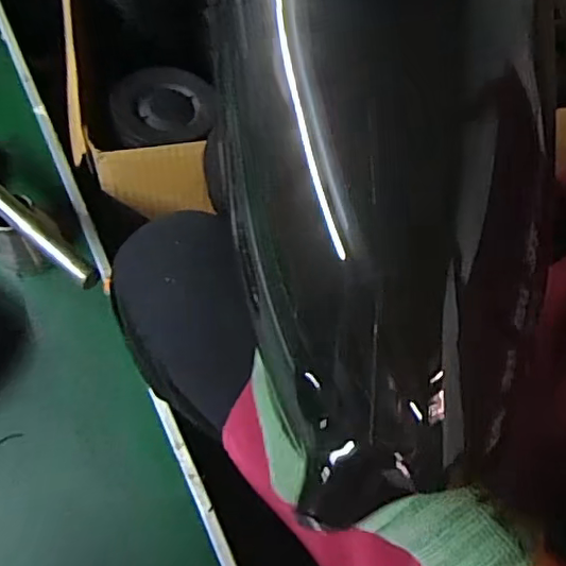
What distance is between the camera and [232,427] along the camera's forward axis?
1.374 feet

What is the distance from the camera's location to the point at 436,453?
1.003ft

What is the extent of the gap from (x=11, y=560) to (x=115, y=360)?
0.16 meters

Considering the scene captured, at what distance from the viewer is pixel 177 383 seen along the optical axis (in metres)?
0.45

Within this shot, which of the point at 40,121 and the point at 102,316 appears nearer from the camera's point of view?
the point at 102,316

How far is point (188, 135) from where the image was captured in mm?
622

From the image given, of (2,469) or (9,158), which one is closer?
(2,469)

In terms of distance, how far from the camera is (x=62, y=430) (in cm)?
47.7

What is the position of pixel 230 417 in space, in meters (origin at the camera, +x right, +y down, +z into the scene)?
(-0.035, 0.091, 0.419)

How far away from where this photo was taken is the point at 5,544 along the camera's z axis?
0.43 m

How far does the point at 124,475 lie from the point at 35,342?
0.13 meters

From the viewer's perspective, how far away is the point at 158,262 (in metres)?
0.47

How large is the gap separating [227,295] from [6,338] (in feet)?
0.61

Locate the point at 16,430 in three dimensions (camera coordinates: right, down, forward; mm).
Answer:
(-201, 111, 467)

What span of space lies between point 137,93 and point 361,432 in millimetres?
465

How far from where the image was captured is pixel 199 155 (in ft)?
1.95

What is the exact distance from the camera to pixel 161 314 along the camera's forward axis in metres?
0.46

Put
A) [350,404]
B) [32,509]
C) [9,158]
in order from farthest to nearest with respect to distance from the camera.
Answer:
[9,158]
[32,509]
[350,404]

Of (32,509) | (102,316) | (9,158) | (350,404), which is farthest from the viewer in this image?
(9,158)

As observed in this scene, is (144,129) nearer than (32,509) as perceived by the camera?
No

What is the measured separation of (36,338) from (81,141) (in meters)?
0.20

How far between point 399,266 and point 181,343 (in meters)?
0.19

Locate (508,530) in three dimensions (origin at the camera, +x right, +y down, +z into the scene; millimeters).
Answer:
(91, 100, 255)
